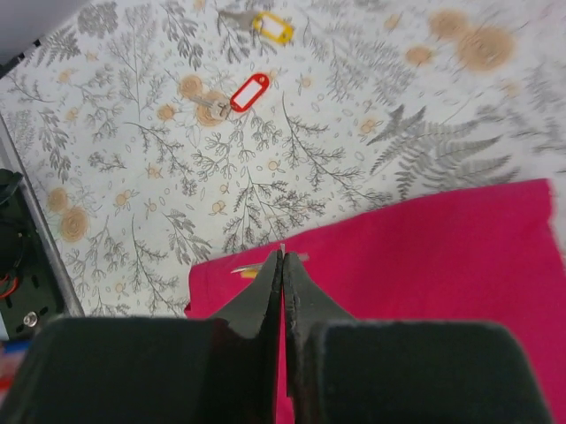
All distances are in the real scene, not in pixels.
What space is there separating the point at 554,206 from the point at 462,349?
0.899 feet

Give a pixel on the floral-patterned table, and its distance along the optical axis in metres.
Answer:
(354, 159), 0.316 metres

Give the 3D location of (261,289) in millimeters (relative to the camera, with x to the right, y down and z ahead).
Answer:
(-7, 21, 101)

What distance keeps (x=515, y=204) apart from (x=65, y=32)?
0.542 meters

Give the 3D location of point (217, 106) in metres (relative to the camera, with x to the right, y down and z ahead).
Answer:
(-0.071, -0.115, 0.362)

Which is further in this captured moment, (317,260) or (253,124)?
(253,124)

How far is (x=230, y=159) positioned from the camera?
348 mm

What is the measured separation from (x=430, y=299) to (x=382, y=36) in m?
0.246

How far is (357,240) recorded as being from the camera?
29.1 centimetres

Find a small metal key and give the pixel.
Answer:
(248, 268)

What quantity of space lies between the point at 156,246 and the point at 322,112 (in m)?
0.212

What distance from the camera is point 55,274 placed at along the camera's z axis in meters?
0.378

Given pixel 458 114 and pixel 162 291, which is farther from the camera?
pixel 162 291

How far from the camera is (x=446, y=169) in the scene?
294 mm

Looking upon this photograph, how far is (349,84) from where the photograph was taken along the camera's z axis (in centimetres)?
33.0

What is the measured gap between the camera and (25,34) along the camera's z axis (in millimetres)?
486

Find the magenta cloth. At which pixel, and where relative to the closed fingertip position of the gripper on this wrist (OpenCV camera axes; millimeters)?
(424, 265), offset (110, 20, 122)

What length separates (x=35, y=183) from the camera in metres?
0.410

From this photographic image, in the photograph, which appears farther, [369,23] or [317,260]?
[369,23]

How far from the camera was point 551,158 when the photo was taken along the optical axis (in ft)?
0.904
